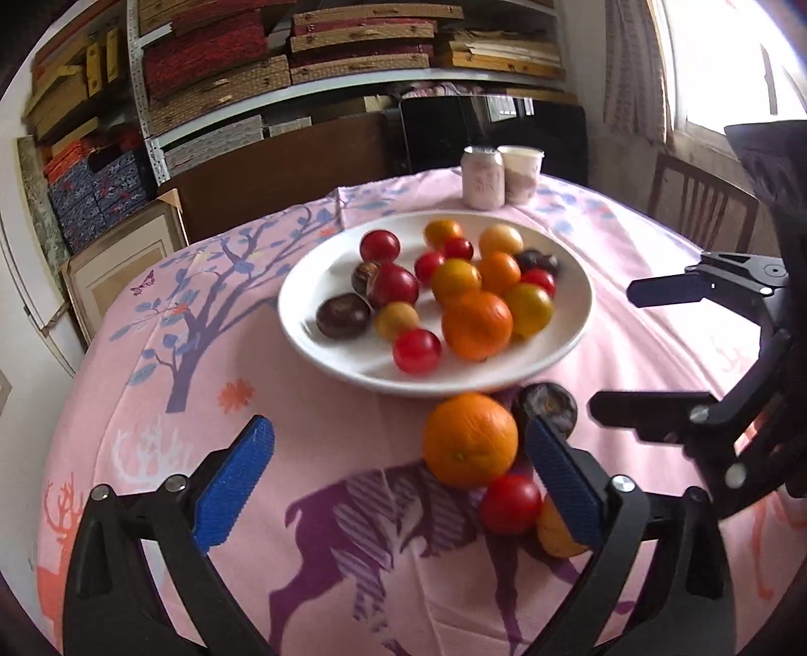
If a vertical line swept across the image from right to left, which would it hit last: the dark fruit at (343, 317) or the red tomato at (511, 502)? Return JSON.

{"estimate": "the dark fruit"}

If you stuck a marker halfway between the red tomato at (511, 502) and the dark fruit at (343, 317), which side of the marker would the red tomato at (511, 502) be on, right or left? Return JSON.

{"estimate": "right"}

